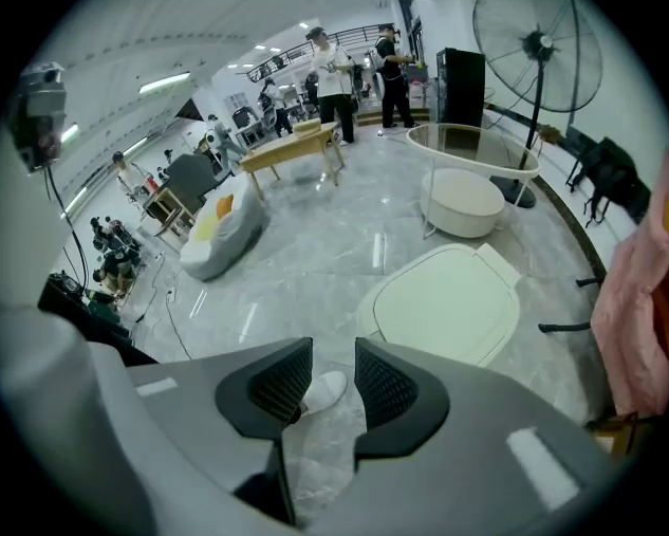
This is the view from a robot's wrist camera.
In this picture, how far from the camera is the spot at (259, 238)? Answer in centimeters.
116.9 centimeters
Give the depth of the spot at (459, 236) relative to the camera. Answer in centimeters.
65.4 centimeters
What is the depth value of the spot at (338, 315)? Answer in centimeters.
68.1 centimeters
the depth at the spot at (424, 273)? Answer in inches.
10.3 inches
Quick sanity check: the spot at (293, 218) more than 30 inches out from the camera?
Yes
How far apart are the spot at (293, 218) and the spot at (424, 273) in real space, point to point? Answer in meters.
1.115 meters
